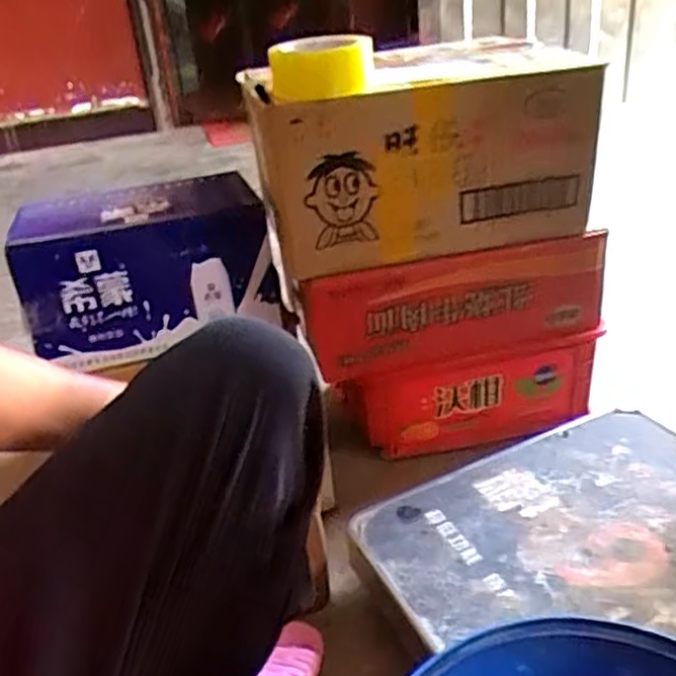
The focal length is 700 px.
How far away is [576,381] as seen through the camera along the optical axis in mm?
985

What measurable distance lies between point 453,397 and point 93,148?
2.23 m

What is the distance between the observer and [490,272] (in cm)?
85.8

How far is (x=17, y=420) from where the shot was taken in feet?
1.52

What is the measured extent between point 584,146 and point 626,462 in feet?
1.22

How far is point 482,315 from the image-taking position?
885 mm

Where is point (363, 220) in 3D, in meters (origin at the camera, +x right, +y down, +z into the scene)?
(0.030, -0.136, 0.815)

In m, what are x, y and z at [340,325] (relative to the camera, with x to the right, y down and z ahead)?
(0.003, -0.016, 0.864)

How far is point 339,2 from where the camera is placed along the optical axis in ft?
8.48

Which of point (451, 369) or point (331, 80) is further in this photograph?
point (451, 369)

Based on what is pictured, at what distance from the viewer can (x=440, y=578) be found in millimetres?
685

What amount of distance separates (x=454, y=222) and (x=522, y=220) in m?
0.09

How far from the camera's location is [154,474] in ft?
1.45

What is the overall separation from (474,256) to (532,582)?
0.37 m

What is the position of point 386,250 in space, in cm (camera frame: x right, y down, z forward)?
(5.7, -10.4, 83.3)

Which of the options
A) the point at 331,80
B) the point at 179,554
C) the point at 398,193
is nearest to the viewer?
the point at 179,554

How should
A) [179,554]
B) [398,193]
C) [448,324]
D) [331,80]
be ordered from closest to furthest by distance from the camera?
[179,554] < [331,80] < [398,193] < [448,324]

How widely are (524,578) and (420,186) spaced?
417 millimetres

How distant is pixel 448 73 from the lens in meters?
0.81

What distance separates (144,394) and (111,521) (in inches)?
3.23

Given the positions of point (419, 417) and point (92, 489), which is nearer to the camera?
point (92, 489)

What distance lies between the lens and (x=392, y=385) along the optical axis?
2.999ft

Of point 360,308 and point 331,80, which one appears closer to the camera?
point 331,80
